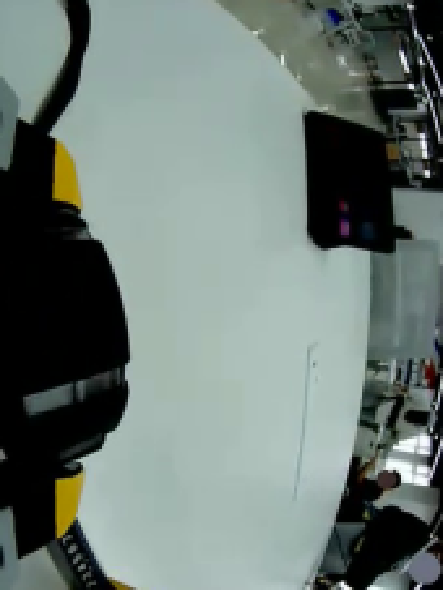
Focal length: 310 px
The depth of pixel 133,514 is 17.9 cm.
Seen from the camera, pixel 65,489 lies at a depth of 7.1 cm.
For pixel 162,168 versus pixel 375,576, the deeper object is pixel 375,576.
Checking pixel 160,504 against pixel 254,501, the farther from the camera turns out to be pixel 254,501.
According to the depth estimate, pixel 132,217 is 18.8 cm from the camera.
